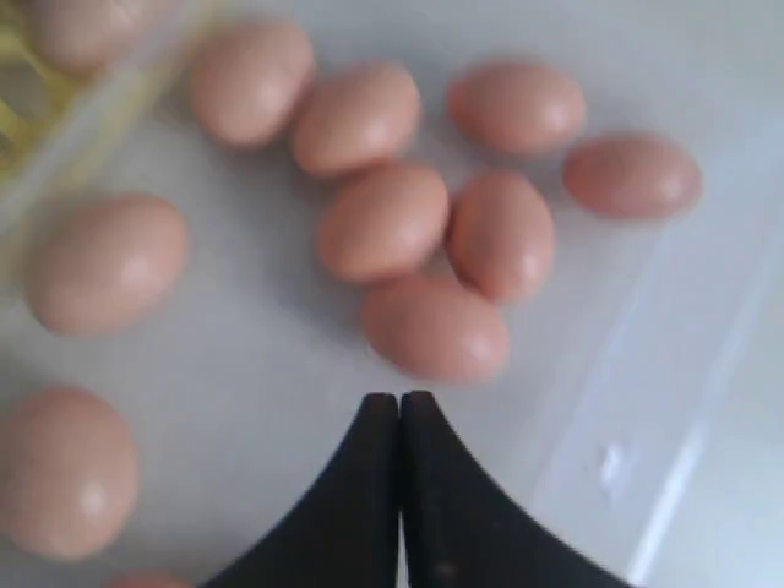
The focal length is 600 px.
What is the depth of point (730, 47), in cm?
34.2
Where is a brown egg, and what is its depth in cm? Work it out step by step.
Pixel: (69, 480)
Edge pixels: (69, 387), (69, 559)
Apparent span = 559 - 387 = 172 px
True span ≈ 5.3 cm
Depth = focal length × true span / apparent span = 600 × 5.3 / 172 = 18.5 cm
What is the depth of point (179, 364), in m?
0.240
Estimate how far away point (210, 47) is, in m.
0.236
